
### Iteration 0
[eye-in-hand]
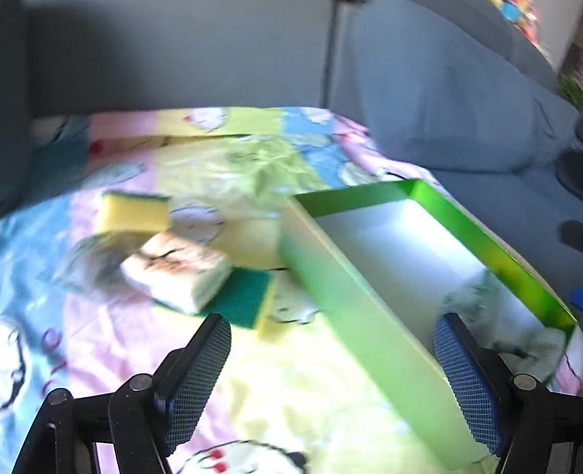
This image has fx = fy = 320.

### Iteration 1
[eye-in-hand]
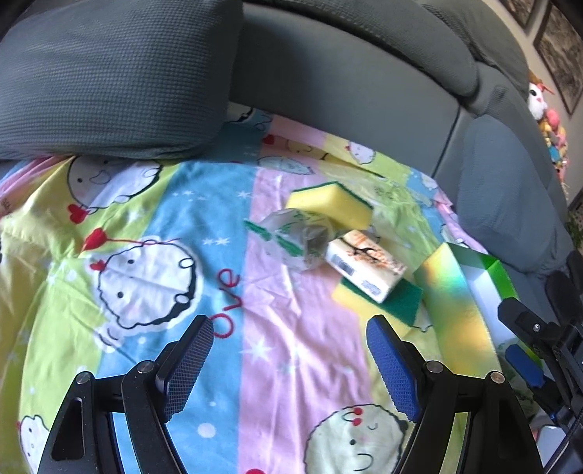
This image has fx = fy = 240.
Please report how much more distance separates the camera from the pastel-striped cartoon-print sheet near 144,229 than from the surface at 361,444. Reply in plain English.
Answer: About 9.3 cm further away.
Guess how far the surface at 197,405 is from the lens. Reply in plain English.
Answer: The surface at 197,405 sits about 13.3 cm away.
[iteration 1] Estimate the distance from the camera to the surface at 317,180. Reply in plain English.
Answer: Somewhere near 39.9 cm.
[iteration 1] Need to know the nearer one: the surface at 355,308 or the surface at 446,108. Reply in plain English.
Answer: The surface at 355,308 is nearer the lens.
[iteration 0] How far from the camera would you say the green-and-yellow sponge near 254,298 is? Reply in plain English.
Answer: I'd say 24.9 cm.
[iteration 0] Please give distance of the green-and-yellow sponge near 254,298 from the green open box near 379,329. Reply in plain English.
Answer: They're about 9.9 cm apart.
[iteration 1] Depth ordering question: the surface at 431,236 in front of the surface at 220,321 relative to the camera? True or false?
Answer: False
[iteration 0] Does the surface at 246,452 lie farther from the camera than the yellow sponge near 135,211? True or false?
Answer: False
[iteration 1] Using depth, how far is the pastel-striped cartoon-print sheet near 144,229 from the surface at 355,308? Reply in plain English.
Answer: Best guess: 24.0 cm.
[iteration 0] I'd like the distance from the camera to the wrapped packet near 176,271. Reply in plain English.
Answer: About 22.9 cm.
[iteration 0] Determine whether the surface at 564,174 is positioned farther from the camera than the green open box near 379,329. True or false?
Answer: True
